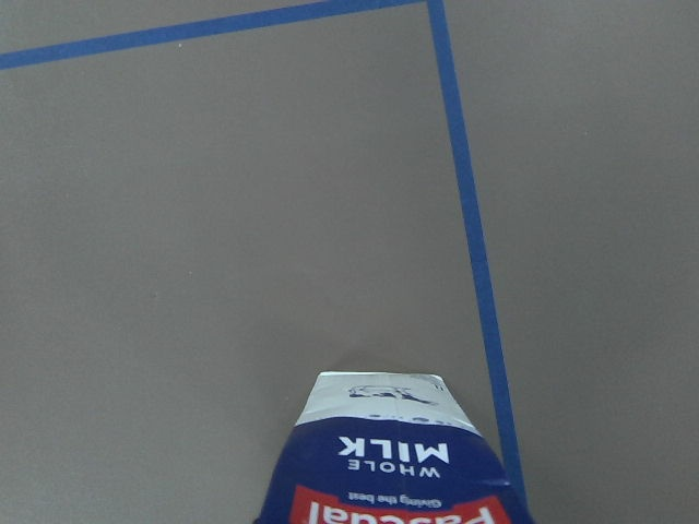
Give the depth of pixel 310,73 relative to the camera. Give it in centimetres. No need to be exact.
31 cm.
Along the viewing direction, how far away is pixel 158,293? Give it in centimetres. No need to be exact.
31 cm.
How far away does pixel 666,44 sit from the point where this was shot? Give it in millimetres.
312 mm.
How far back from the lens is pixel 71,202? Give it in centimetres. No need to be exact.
31 cm.
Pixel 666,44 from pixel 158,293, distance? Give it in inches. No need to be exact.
14 in.
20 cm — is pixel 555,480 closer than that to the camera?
Nope.
